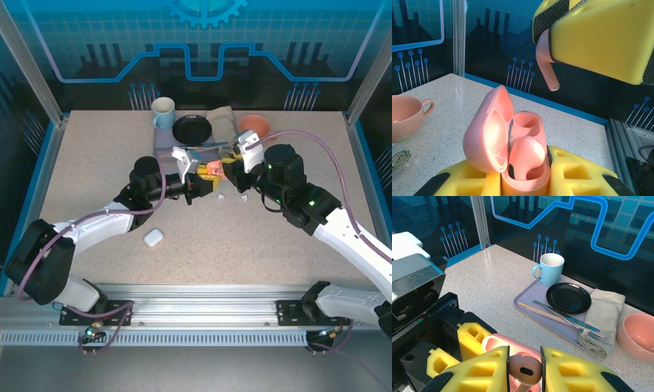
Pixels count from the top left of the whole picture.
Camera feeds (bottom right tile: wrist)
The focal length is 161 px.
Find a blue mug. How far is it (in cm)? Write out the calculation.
Location: (549, 268)
Endpoints: (541, 281), (559, 254)
Size in pixels = √((559 − 541)² + (281 − 254)²) = 32 px
Real size ≈ 11.5 cm
Depth = focal length × real size / size in pixels = 161 × 11.5 / 32 = 57.9 cm
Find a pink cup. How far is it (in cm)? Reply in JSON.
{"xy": [638, 334], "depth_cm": 43.6}
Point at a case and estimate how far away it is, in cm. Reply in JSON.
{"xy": [492, 341], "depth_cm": 13.8}
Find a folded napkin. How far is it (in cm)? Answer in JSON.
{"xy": [603, 314], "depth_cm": 48.3}
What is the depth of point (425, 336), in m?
0.140
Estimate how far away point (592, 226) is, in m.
0.496
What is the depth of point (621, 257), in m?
0.491
